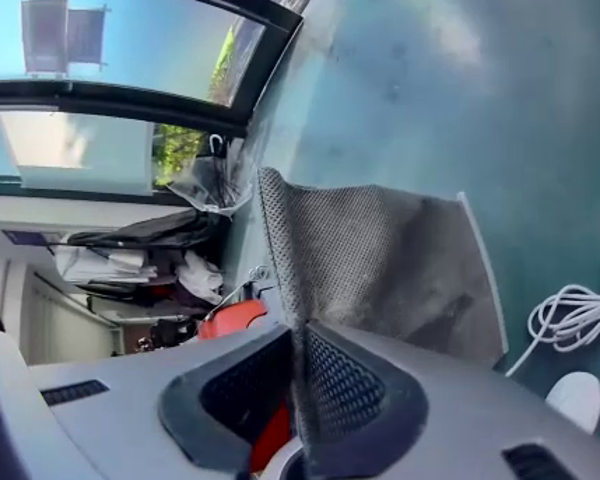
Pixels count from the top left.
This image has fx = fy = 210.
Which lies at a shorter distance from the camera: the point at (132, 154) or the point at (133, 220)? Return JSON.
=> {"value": "point at (132, 154)"}
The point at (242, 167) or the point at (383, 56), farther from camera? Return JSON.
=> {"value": "point at (242, 167)"}
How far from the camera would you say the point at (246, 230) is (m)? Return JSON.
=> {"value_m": 1.31}
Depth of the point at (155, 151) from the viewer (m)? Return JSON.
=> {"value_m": 1.43}
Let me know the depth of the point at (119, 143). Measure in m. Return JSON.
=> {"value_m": 1.12}
